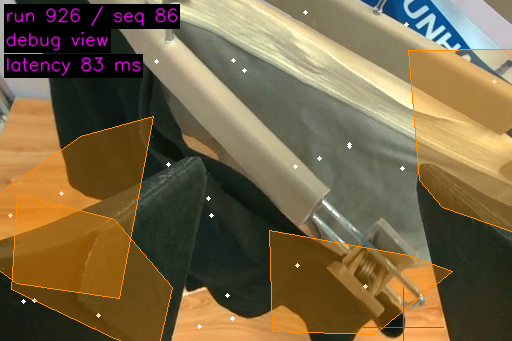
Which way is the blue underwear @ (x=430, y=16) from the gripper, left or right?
Right.
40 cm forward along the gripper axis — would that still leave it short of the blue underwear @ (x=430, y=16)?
Nope.
